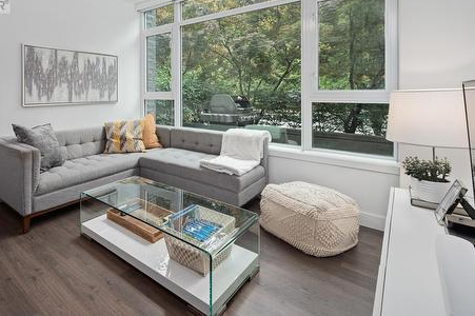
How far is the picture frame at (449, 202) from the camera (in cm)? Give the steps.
Endpoints: (461, 183), (437, 221)
Physical size: about 22.0 cm
Size in pixels = sqrt((461 - 437)^2 + (221 - 183)^2) = 45 px
Focal length: about 270 px
Distance from the camera = focal length * physical size / size in pixels = 270 * 22.0 / 45 = 132.0 cm
